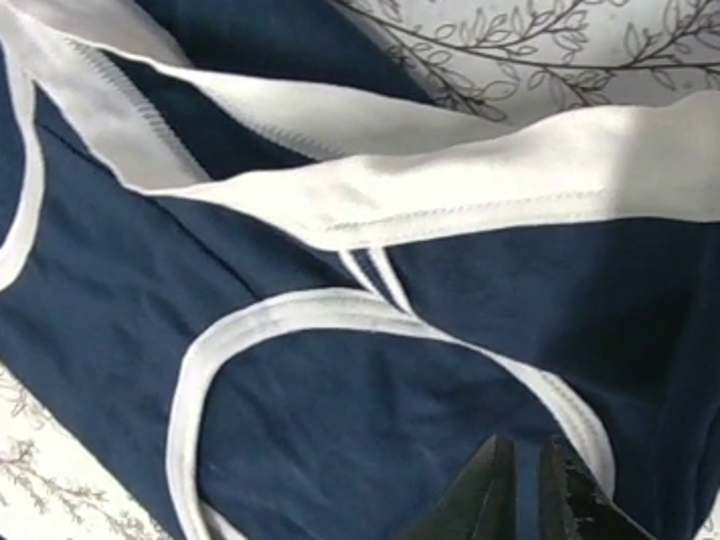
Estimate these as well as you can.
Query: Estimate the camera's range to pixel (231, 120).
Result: Somewhere near 18.7 cm.
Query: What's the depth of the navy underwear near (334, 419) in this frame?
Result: The camera is 20.9 cm from the navy underwear near (334, 419).
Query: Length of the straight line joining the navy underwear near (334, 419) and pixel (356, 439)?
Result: approx 0.7 cm
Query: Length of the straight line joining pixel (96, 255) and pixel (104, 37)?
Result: Looks like 6.4 cm.
